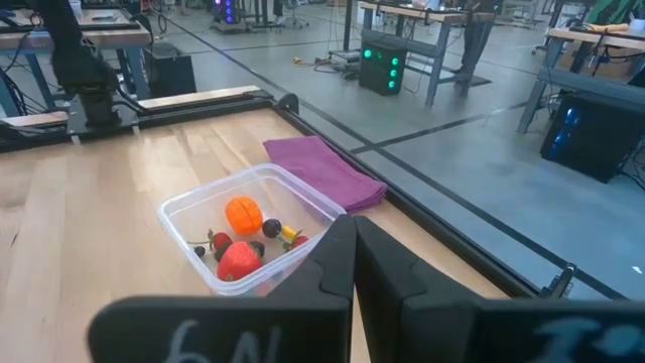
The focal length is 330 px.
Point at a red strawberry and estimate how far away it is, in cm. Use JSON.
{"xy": [240, 262], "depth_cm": 34.4}
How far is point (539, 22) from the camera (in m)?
5.621
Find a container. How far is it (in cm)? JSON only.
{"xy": [292, 203], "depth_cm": 44.8}
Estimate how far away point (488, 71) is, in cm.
452.7
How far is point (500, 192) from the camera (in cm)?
210.8
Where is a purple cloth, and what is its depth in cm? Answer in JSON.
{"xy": [300, 154], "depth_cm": 60.0}
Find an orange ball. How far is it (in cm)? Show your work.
Pixel: (243, 211)
Edges: (235, 198), (253, 233)
Apparent size = sqrt((253 - 235)**2 + (233 - 198)**2) = 39 px
True size ~ 5.3 cm
Distance from the camera = focal length * true size / apparent size = 330 * 5.3 / 39 = 44.8 cm
